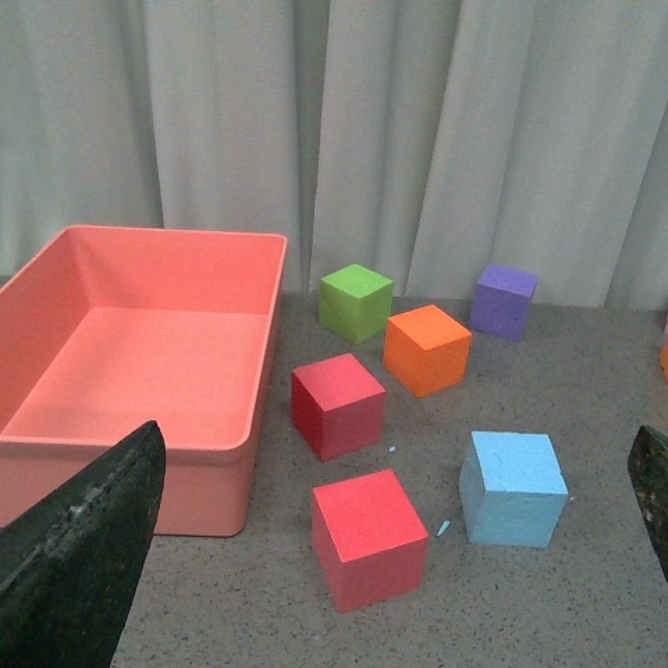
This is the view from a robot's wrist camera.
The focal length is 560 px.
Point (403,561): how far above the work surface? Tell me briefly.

It's 4.1 cm up.

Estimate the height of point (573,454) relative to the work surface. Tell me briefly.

Its height is 0.0 cm.

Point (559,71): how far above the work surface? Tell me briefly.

It's 28.2 cm up.

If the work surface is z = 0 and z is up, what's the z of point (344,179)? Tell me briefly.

It's 15.7 cm up.

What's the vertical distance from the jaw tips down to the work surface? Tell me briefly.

I'd estimate 28.4 cm.

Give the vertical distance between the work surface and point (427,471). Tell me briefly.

It's 0.0 cm up.

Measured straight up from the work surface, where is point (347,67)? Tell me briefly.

Its height is 27.5 cm.

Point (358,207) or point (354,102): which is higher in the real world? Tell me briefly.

Point (354,102) is higher.

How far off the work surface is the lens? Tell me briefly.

The camera is at 35.4 cm.

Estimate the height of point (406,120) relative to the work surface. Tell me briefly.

Its height is 22.1 cm.

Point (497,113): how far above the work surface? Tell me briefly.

It's 23.9 cm up.

